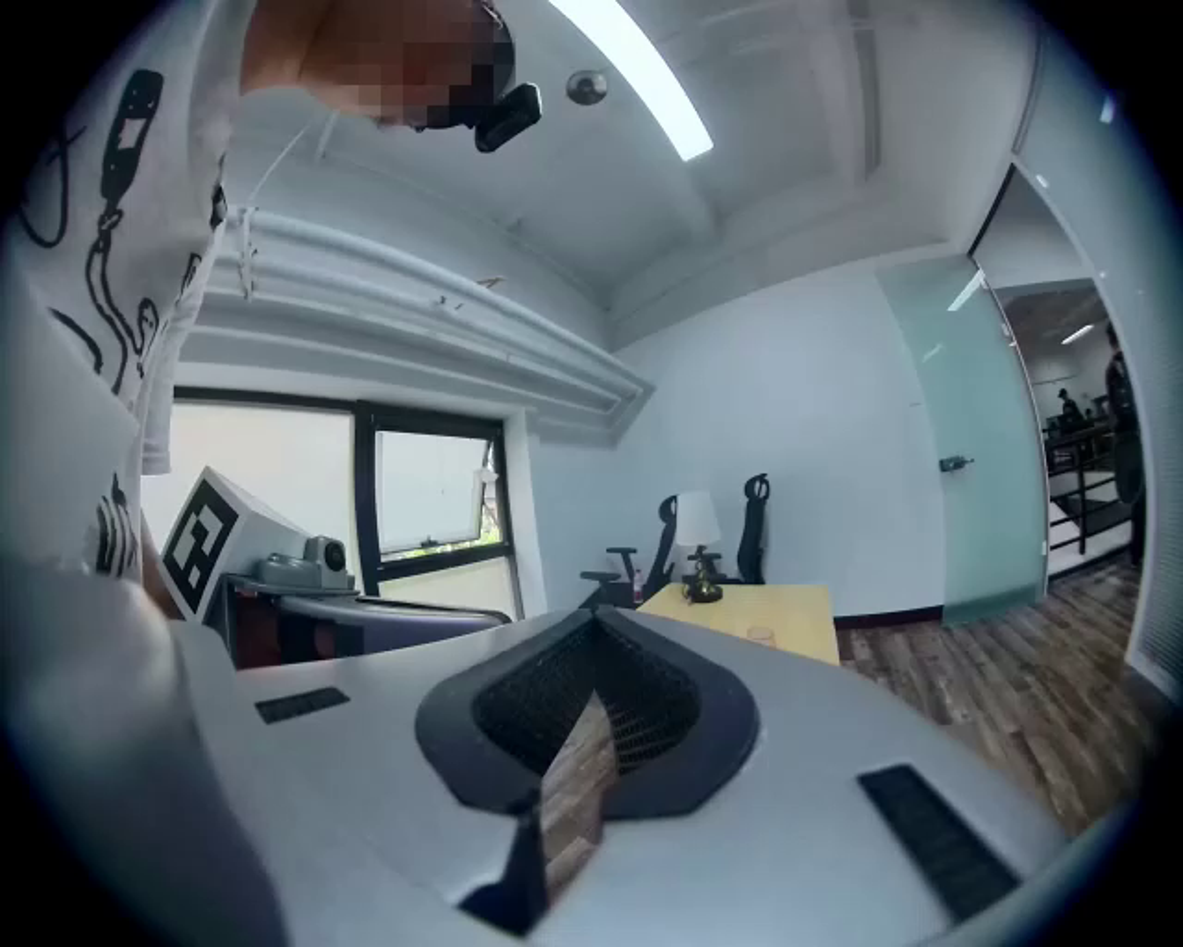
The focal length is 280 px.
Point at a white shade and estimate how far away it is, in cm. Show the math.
Location: (695, 511)
Edges: (697, 491), (697, 544)
Size in pixels = 544 - 491 = 53 px
True size: about 17.9 cm
Depth = focal length * true size / size in pixels = 280 * 17.9 / 53 = 94.6 cm
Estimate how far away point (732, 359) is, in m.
1.86
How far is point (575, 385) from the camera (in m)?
2.07
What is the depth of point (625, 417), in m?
2.46
